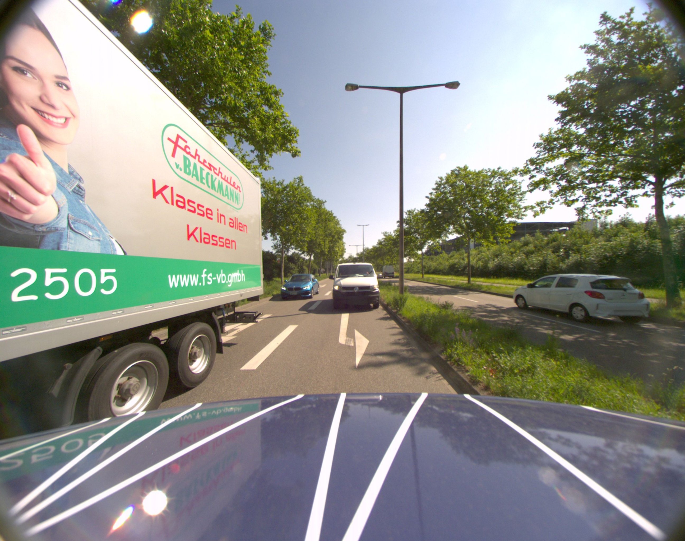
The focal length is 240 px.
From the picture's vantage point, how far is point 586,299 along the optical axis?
7086 millimetres

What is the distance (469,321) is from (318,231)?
28881 millimetres

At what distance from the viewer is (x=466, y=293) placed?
17466 millimetres

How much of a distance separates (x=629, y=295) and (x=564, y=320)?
2.44 m

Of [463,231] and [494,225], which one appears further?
[463,231]

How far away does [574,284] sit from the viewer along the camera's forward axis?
7.64 meters

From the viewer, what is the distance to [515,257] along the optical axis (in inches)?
1286

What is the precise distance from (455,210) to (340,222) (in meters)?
32.5

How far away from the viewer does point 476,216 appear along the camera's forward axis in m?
23.3

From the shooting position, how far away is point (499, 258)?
3550 centimetres

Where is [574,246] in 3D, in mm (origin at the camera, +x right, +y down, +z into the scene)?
(25926, -2989, 27048)

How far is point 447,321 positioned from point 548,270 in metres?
28.3

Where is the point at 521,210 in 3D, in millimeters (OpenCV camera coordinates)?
(15489, -5431, 20973)

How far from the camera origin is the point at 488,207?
21.5 m

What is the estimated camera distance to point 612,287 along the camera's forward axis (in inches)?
268

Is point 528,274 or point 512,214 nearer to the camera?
point 512,214

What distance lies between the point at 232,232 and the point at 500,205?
2510cm

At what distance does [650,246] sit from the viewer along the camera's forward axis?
1936 cm

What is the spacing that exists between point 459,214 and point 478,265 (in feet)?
80.3

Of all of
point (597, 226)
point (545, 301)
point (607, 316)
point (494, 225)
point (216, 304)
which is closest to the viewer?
point (216, 304)

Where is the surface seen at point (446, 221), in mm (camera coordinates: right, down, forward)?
(9567, -4788, 22352)

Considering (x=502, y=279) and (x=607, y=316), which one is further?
(x=502, y=279)

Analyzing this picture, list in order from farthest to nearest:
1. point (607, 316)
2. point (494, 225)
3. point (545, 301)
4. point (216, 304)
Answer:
1. point (494, 225)
2. point (545, 301)
3. point (607, 316)
4. point (216, 304)
